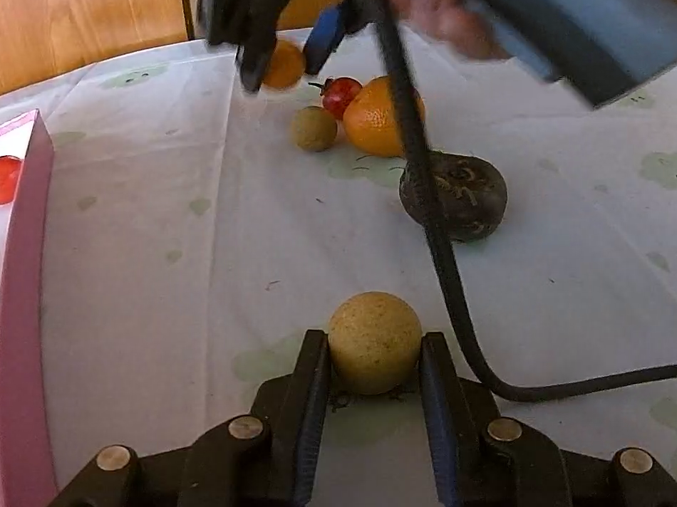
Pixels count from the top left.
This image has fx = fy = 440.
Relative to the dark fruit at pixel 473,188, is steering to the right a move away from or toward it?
toward

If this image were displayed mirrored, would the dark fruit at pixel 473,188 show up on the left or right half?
left

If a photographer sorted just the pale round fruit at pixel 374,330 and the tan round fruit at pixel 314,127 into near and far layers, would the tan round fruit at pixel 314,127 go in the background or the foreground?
the background

